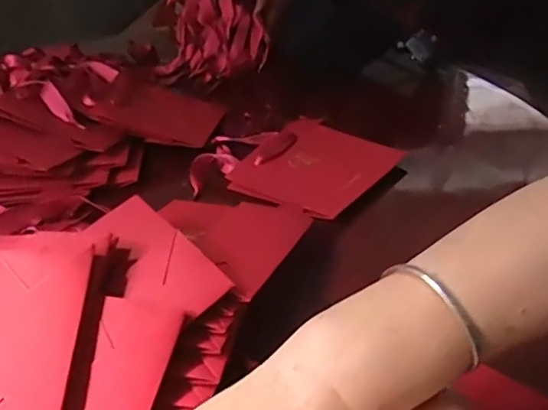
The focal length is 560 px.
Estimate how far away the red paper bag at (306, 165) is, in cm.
57.7
